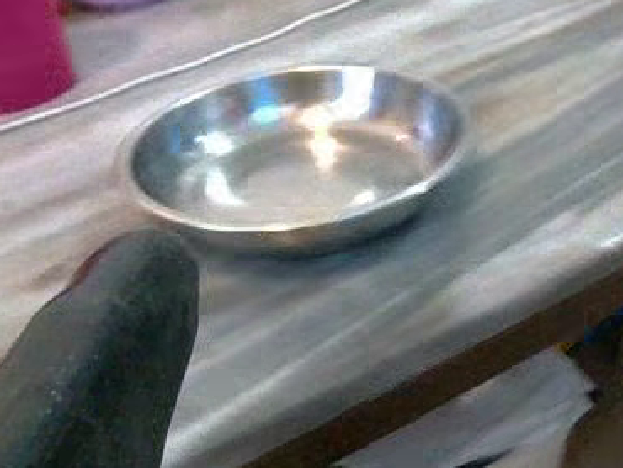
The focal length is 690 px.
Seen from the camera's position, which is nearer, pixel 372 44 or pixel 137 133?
pixel 137 133

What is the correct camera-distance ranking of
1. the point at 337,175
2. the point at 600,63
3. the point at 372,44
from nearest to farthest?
the point at 337,175 < the point at 600,63 < the point at 372,44

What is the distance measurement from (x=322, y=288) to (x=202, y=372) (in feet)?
0.184

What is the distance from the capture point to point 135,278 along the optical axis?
0.280 ft

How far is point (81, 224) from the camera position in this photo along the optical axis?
32.7 centimetres

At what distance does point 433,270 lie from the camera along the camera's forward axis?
266mm

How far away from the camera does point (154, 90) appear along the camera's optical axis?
46.1cm

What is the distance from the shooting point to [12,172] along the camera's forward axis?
38.5 centimetres

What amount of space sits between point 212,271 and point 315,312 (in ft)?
0.170

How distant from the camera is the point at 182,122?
0.341 m

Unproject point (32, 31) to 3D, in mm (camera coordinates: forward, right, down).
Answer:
(447, -175, -129)

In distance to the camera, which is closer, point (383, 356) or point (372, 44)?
point (383, 356)

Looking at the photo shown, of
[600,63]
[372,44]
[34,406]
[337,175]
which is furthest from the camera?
[372,44]

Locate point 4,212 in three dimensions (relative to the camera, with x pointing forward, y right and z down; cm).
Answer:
(34.8, -14.9, -1.1)

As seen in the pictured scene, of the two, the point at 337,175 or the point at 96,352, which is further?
the point at 337,175

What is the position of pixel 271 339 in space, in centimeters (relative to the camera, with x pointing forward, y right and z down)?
(24.7, -1.3, 3.8)

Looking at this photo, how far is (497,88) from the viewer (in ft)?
1.297

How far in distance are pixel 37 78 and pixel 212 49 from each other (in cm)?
12.3

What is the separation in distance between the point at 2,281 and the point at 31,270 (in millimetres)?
12

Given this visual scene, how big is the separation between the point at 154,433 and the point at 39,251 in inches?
9.84

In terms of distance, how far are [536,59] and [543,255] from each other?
207mm

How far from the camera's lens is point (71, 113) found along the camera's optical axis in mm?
445

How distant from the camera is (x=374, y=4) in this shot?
0.563 metres
